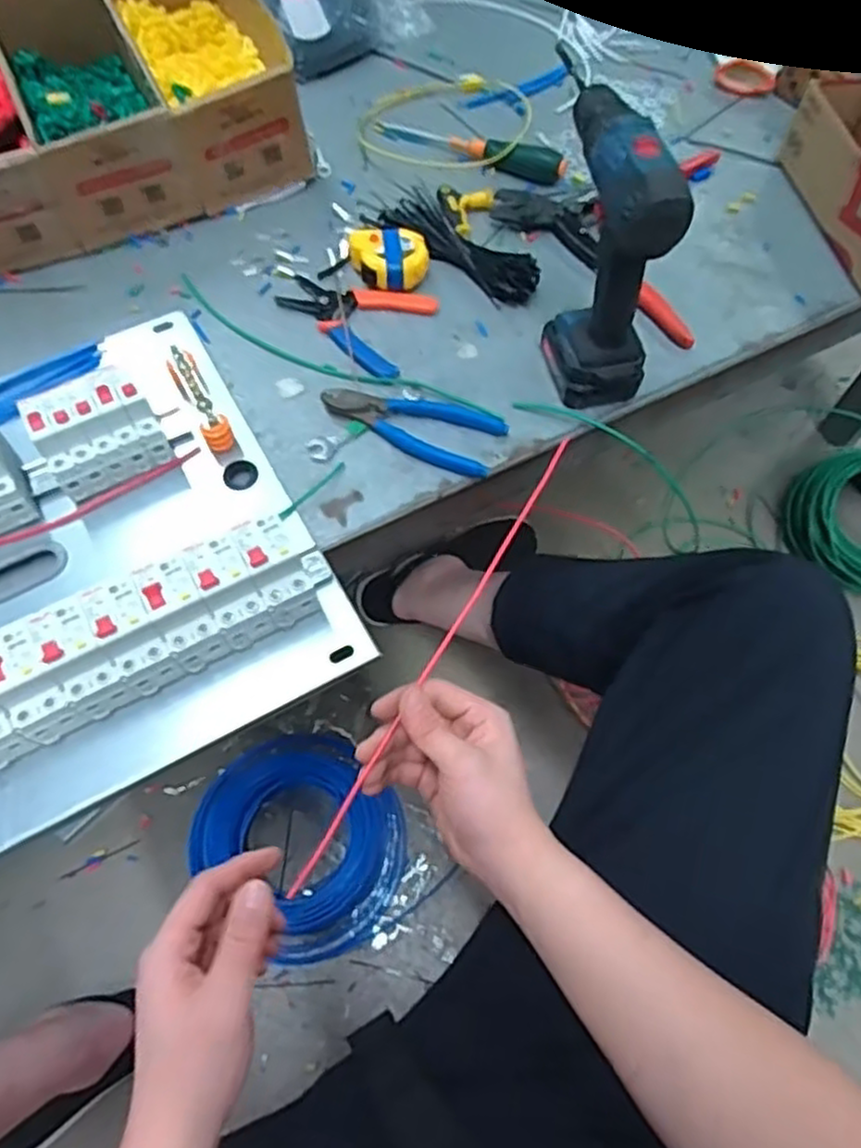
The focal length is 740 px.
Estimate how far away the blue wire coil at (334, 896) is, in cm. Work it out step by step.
Edges: (228, 765), (379, 920)
True size across the line of sight ≈ 26.2 cm
Size in the image = √((379 − 228)² + (920 − 765)²) = 216 px
Depth = focal length × true size / size in the image = 740 × 26.2 / 216 = 89.8 cm
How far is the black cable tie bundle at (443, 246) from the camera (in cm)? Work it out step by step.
Edges: (384, 203), (533, 295)
True size across the line of sight ≈ 17.7 cm
Size in the image = √((533 − 384)² + (295 − 203)²) = 175 px
Depth = focal length × true size / size in the image = 740 × 17.7 / 175 = 74.8 cm
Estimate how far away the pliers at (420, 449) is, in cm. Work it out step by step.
Edges: (328, 411), (482, 463)
True size across the line of sight ≈ 14.5 cm
Size in the image = √((482 − 328)² + (463 − 411)²) = 163 px
Depth = focal length × true size / size in the image = 740 × 14.5 / 163 = 65.8 cm
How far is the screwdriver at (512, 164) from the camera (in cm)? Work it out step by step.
Edges: (381, 123), (562, 177)
True size across the line of sight ≈ 21.4 cm
Size in the image = √((562 − 381)² + (177 − 123)²) = 189 px
Depth = focal length × true size / size in the image = 740 × 21.4 / 189 = 83.8 cm
